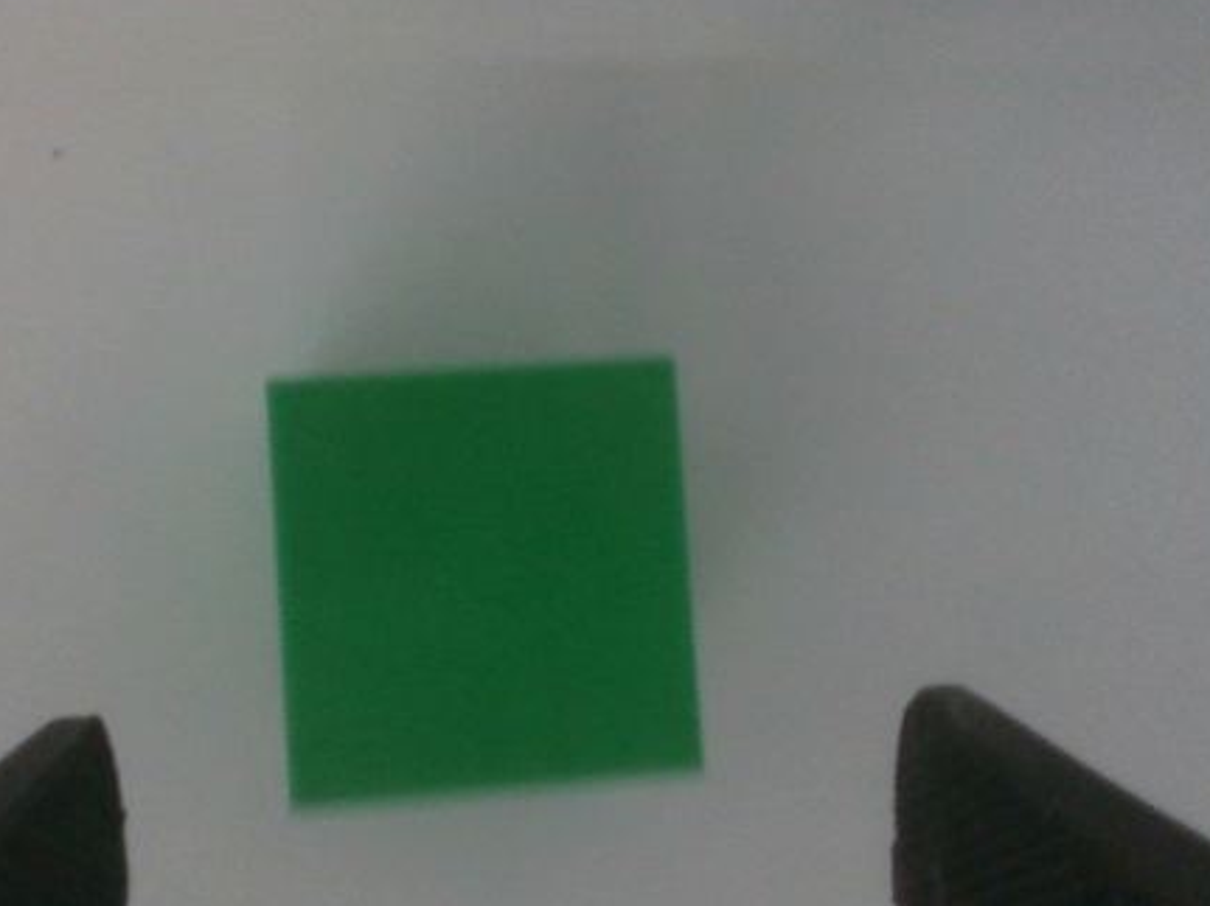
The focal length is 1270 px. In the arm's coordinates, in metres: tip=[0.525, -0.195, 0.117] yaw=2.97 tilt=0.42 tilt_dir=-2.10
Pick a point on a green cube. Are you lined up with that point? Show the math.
Green cube: at (481, 579)
Spot straight below the gripper: (469, 741)
Error right in the image ≈ 0.002 m
Error up in the image ≈ 0.020 m
Image right, in the arm's axes = (cos(yaw), sin(yaw)) = (cos(2.97), sin(2.97)) = (-0.985, 0.171)
Image up, in the arm's axes = (-sin(yaw), cos(yaw)) = (-0.171, -0.985)
Move = error right × image right + error up × image up = 0.002 × (-0.985, 0.171) + 0.020 × (-0.171, -0.985) = (-0.005, -0.019) m
Goal = tip + move = (0.525, -0.195) + (-0.005, -0.019) = (0.520, -0.214) m
Distance to move = √((-0.005)² + (-0.019)²) = 0.01965 m
Lined up (within 0.02 m)? 0.01965 < 0.02, so yes
